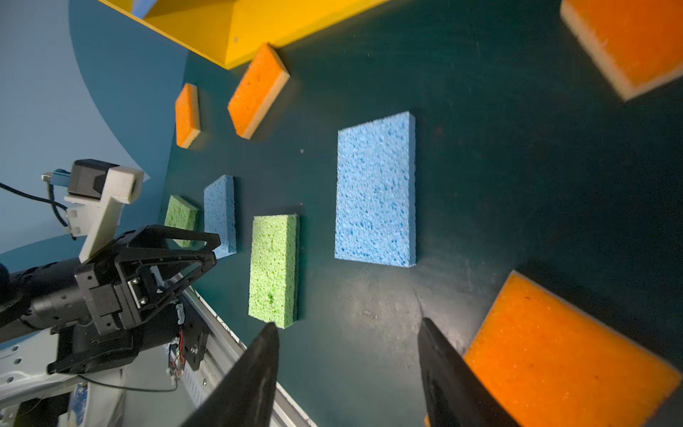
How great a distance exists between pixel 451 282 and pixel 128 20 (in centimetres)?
80.9

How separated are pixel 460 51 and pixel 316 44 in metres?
0.184

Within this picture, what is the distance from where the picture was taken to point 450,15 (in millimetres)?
203

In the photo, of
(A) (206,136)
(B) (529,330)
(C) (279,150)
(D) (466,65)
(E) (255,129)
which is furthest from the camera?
(A) (206,136)

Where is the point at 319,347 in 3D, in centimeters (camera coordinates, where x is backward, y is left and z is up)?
(-25.2, 2.4, -14.7)

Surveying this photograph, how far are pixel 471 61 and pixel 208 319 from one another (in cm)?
48.9

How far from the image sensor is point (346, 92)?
266 mm

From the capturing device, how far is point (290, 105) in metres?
0.325

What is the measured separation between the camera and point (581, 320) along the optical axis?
0.125 m

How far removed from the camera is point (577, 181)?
145mm

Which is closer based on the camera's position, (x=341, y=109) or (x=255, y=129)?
(x=341, y=109)

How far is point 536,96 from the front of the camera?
0.529 feet

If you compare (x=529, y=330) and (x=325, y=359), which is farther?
(x=325, y=359)

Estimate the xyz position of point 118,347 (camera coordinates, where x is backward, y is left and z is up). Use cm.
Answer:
(-35.6, 33.2, -20.8)

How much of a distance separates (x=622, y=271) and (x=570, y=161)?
62 millimetres

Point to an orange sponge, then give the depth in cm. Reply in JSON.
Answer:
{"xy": [554, 351], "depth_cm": 13.0}

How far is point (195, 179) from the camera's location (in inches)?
19.48

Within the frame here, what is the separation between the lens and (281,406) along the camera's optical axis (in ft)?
0.911
